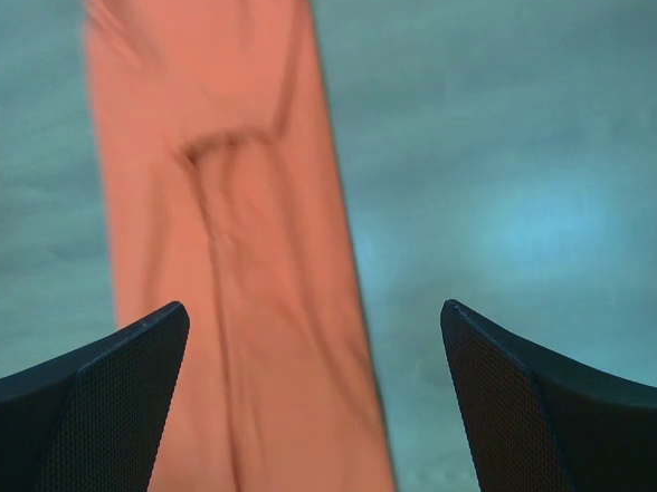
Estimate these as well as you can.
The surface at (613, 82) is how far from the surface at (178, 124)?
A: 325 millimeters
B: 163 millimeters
A
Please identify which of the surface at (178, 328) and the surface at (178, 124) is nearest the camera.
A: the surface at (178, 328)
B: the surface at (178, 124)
A
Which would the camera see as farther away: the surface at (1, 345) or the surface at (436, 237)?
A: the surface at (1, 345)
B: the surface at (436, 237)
A
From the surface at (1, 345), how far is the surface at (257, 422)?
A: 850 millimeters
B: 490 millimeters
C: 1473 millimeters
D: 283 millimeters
D
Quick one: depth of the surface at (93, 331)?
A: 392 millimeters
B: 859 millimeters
A
